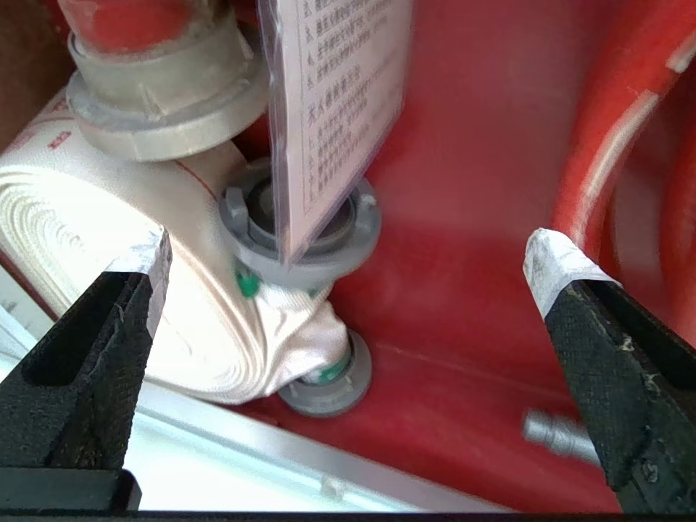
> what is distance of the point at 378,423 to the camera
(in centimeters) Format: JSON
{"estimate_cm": 47.5}
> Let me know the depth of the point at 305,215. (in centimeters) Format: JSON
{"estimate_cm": 15.4}
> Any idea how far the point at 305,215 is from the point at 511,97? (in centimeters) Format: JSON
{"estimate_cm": 18.8}
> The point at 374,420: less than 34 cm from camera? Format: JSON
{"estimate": false}
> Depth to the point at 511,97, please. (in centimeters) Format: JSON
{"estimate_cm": 28.2}
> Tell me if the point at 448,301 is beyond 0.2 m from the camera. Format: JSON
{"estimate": true}
